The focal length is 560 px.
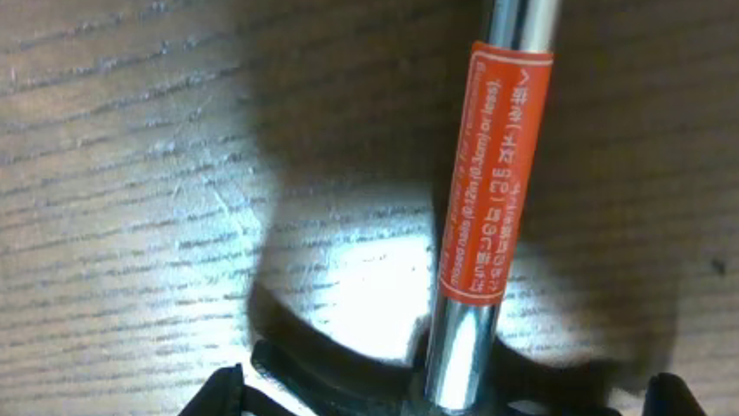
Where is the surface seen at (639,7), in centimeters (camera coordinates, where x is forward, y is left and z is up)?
(7.4, -3.5, 2.6)

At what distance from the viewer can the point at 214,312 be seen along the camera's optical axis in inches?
4.01

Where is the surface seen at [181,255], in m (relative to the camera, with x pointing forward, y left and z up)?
(0.097, 0.033, -0.008)

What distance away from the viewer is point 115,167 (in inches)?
3.58

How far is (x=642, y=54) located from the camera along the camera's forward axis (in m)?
0.08

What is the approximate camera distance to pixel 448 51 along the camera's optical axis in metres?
0.08

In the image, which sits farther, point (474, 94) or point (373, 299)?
point (373, 299)

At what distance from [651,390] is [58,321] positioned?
0.343 feet

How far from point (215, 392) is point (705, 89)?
0.272 ft

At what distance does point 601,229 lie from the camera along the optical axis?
0.290ft

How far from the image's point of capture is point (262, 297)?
3.91 inches

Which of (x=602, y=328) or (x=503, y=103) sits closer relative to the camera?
(x=503, y=103)

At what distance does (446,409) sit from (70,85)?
80mm

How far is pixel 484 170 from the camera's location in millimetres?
78

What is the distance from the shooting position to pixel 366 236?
0.303 ft

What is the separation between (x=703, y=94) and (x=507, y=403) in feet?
0.20

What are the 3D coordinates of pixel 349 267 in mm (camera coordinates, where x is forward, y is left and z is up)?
(95, 3, -10)

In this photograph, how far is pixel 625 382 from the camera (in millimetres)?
101

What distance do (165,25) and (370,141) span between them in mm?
34

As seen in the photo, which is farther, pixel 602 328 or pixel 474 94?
pixel 602 328

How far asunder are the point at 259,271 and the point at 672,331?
7.1cm
